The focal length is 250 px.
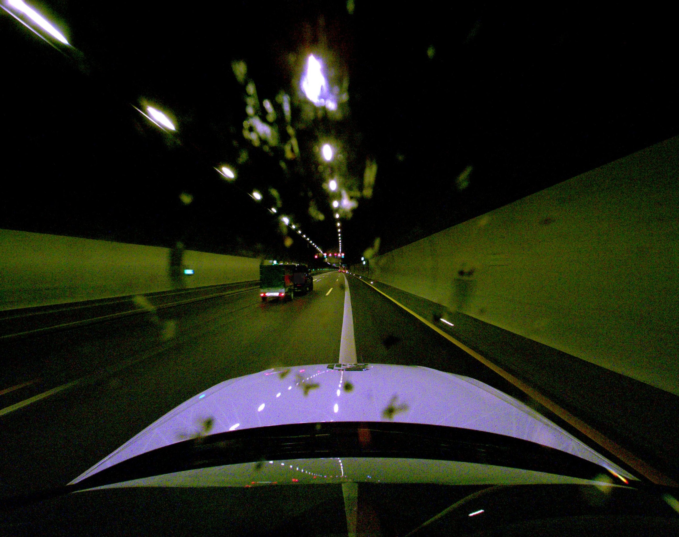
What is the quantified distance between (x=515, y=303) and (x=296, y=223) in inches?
1240

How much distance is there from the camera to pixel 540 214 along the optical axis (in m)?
5.12

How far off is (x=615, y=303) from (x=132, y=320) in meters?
11.2

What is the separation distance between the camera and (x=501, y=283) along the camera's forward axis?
663cm

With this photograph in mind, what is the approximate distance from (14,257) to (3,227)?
1139 mm

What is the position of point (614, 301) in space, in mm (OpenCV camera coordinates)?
(4064, 513, 3815)

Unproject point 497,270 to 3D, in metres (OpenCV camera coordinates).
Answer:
(4.11, 0.10, 6.81)

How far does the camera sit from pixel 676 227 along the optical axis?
308cm

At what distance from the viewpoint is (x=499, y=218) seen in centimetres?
642

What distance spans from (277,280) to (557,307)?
9.03m

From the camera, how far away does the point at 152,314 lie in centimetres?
876

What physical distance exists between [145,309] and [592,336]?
486 inches

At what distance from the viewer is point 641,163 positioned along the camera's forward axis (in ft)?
10.8

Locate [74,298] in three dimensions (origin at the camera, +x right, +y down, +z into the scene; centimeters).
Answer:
(-1235, 142, 1162)

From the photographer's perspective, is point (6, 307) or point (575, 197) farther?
point (6, 307)

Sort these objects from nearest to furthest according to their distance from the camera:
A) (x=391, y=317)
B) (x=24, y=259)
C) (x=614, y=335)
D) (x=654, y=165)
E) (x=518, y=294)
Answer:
1. (x=654, y=165)
2. (x=614, y=335)
3. (x=518, y=294)
4. (x=391, y=317)
5. (x=24, y=259)

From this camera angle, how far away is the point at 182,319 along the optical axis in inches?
307

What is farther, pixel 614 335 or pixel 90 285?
pixel 90 285

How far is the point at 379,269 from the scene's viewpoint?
31349mm

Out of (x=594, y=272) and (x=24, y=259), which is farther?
(x=24, y=259)

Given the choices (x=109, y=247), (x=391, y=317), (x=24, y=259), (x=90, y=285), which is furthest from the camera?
(x=109, y=247)

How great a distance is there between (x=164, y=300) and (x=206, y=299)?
2986 mm

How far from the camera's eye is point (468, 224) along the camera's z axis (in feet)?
26.3
